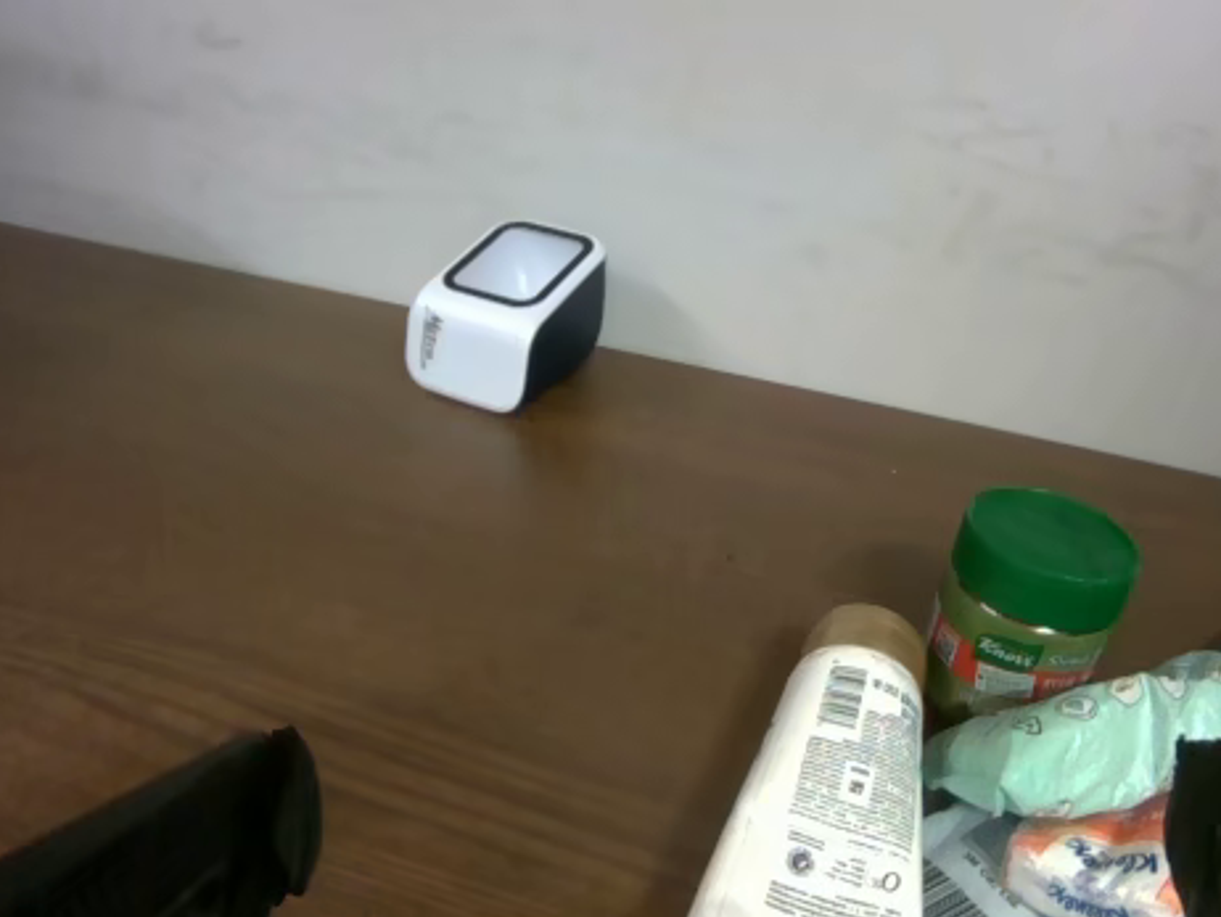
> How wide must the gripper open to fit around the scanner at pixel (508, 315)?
I'd estimate 12.0 cm.
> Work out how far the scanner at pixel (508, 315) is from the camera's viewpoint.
Looks like 51.4 cm.
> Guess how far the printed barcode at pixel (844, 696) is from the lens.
The depth is 28.7 cm.
